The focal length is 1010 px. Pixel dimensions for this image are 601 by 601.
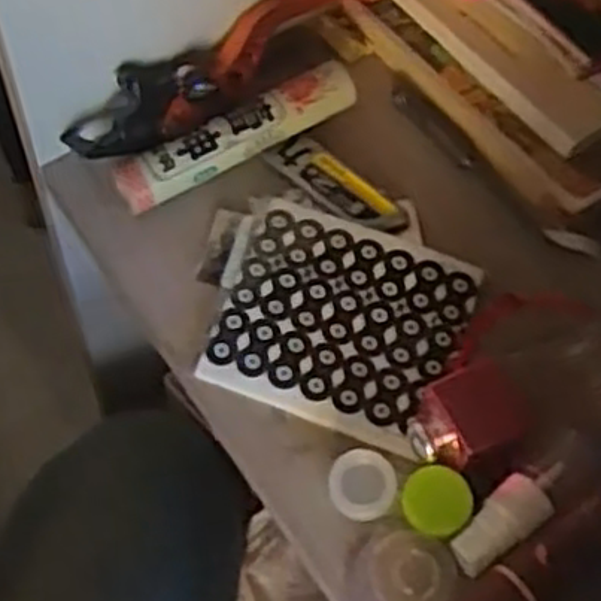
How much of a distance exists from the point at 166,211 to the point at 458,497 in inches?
7.13

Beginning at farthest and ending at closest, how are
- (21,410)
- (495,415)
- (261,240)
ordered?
(21,410)
(261,240)
(495,415)

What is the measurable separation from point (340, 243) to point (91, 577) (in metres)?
0.267

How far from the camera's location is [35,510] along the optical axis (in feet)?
2.037

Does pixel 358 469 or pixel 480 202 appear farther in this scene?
pixel 480 202

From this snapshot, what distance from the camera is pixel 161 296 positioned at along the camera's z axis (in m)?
0.442

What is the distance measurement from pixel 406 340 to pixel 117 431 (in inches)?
11.58

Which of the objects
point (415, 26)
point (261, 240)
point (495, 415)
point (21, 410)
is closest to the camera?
point (495, 415)

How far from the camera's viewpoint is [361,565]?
1.278 feet

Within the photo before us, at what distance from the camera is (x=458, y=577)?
1.244 feet

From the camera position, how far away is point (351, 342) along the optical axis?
16.98 inches

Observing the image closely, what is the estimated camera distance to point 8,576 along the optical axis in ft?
1.939

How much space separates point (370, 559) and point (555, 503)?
7.0cm

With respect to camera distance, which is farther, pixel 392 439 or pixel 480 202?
pixel 480 202

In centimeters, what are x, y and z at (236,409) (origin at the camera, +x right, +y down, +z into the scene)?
(-2.7, 4.4, 42.2)

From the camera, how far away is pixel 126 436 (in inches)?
26.06

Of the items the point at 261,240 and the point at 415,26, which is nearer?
the point at 261,240

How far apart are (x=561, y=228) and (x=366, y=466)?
0.478 ft

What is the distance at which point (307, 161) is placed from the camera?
475 mm

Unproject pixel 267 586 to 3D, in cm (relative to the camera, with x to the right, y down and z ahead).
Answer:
(-2.2, 18.2, 66.7)

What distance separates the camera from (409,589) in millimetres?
373

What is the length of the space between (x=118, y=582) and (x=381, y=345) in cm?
25.2

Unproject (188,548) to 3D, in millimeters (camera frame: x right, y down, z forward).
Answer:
(-67, 145, 610)
